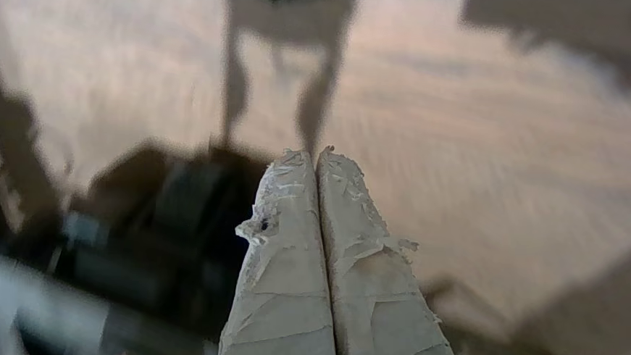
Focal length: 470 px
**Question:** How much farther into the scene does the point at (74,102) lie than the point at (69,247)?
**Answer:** It's 20.1 cm farther away.

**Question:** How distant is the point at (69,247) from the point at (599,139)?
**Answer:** It's about 48.6 cm.

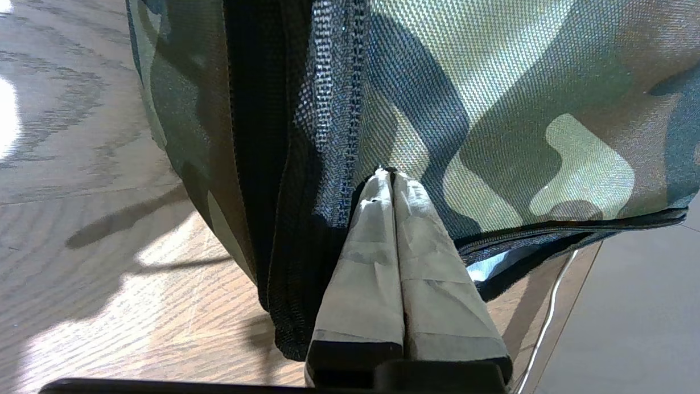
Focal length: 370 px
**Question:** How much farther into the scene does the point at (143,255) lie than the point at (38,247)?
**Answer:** It's 3.3 cm farther away.

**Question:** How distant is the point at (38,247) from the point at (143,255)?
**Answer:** It's about 5.4 cm.

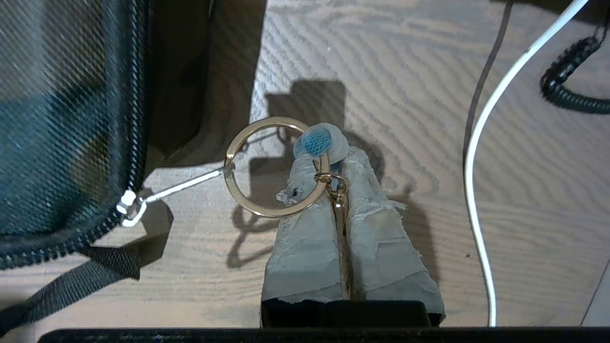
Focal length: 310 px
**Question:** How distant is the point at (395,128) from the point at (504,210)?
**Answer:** It's about 15.4 cm.

